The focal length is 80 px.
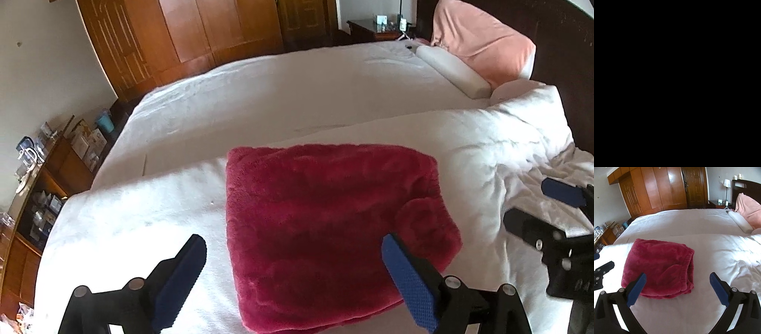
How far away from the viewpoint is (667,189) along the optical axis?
1.83m

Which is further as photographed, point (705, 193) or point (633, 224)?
point (705, 193)

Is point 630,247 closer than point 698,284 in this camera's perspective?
No

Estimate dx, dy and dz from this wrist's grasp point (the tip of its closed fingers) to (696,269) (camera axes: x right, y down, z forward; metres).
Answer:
(0.089, 0.053, 0.235)

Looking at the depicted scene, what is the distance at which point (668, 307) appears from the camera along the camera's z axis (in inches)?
10.40

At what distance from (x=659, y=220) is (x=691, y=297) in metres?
1.09

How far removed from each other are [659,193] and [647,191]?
0.38 meters

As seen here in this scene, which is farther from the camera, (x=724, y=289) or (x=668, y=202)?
(x=668, y=202)

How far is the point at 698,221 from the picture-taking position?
36.93 inches

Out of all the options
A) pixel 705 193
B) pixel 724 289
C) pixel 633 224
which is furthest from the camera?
pixel 705 193

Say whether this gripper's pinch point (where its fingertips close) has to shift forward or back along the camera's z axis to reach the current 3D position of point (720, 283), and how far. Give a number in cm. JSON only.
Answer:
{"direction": "back", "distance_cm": 4.2}

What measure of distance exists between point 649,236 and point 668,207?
191.2 centimetres

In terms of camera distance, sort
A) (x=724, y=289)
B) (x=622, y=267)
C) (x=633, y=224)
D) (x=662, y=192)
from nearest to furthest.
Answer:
1. (x=724, y=289)
2. (x=622, y=267)
3. (x=633, y=224)
4. (x=662, y=192)

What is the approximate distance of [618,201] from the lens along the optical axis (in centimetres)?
206.3

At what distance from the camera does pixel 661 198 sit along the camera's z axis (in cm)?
207.2

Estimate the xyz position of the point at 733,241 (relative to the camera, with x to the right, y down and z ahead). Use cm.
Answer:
(36.3, -5.7, 42.2)

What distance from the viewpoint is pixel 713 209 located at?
1203 millimetres

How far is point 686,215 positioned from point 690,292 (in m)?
1.09

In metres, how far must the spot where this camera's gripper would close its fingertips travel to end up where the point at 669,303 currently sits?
0.24

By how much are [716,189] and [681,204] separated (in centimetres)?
122.7

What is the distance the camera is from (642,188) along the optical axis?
5.662 feet

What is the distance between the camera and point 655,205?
2242 millimetres

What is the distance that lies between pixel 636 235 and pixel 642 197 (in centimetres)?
197.0

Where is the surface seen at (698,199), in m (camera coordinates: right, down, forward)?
(0.831, -2.044, 2.629)

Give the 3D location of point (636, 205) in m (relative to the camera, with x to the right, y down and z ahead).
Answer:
(-1.718, -1.859, 2.613)

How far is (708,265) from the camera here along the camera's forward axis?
365 mm

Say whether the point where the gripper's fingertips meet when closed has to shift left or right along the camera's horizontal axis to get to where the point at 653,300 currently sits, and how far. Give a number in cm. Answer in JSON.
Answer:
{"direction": "left", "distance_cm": 10.7}
